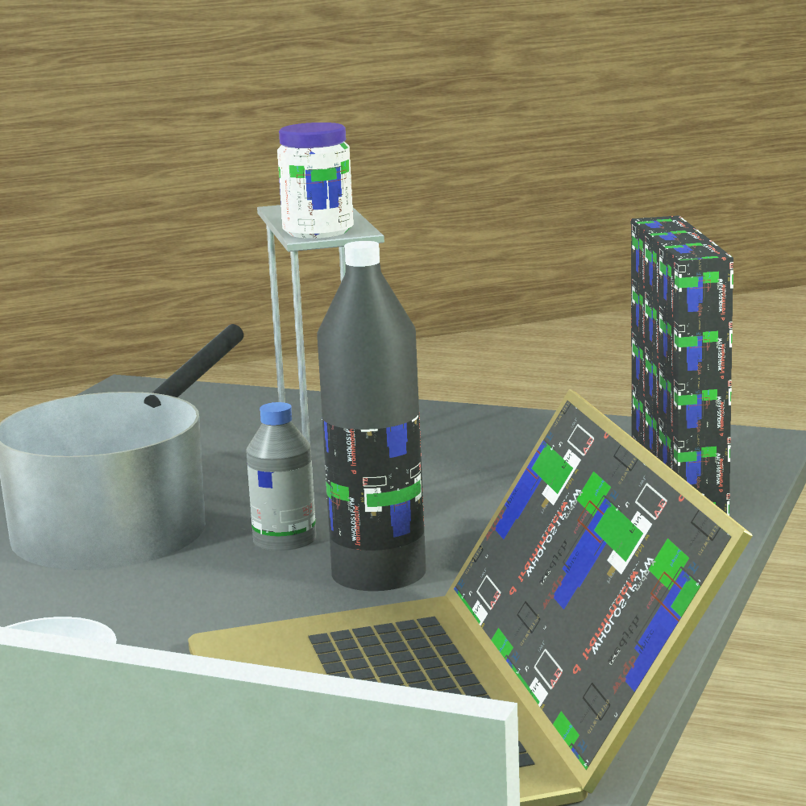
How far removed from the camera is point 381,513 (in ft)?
5.064

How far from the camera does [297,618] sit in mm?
1490

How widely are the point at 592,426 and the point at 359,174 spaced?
359.7 centimetres

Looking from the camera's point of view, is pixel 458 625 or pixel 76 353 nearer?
pixel 458 625

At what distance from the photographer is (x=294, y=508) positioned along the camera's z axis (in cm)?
165.7

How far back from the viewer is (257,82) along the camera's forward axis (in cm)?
477.9

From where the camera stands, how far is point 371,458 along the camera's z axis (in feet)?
5.010

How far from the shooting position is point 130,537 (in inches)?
64.57

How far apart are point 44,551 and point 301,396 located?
11.37 inches

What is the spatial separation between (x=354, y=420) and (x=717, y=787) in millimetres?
1387

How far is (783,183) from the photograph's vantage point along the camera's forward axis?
5422 mm

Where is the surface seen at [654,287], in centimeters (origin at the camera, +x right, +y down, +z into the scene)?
(24.7, -11.4, 169.6)

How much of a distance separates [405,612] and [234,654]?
0.514 ft

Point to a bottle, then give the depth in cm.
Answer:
(371, 430), 151.9 cm

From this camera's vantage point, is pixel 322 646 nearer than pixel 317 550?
Yes

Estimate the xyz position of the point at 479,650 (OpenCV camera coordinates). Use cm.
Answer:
(6.3, 20.3, 141.6)

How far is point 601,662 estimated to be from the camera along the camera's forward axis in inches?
49.43

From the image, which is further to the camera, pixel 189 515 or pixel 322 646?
pixel 189 515
